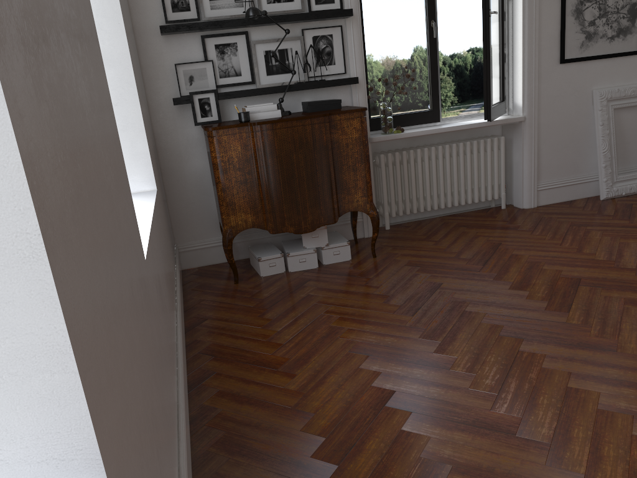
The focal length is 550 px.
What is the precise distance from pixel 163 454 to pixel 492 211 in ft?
15.1

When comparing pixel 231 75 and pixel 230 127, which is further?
pixel 231 75

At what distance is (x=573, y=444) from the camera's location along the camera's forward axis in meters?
2.14

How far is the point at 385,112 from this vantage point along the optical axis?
494cm

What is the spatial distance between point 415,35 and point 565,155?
75.0 inches

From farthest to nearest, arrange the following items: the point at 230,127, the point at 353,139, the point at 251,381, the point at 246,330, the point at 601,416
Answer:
1. the point at 353,139
2. the point at 230,127
3. the point at 246,330
4. the point at 251,381
5. the point at 601,416

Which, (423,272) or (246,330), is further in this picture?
(423,272)

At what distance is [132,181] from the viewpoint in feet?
11.6

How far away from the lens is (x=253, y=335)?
11.1 ft

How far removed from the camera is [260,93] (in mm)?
4409

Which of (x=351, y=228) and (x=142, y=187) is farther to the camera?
(x=351, y=228)

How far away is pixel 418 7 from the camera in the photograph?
4.99 meters

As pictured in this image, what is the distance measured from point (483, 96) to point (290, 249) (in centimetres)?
557

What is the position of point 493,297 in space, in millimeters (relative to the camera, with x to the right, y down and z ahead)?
(1121, 299, 3529)

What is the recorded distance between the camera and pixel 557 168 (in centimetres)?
547

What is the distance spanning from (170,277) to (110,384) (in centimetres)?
240

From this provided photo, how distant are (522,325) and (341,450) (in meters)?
1.43

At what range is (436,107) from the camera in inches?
207

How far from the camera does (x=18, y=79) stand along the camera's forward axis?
0.78m

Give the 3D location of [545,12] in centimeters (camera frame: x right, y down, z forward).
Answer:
(206, -217, 500)

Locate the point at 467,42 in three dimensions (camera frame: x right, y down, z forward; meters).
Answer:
(2.26, -3.17, 8.36)

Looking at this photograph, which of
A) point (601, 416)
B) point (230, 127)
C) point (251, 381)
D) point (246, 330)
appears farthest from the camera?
point (230, 127)

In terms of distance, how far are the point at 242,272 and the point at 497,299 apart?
206cm
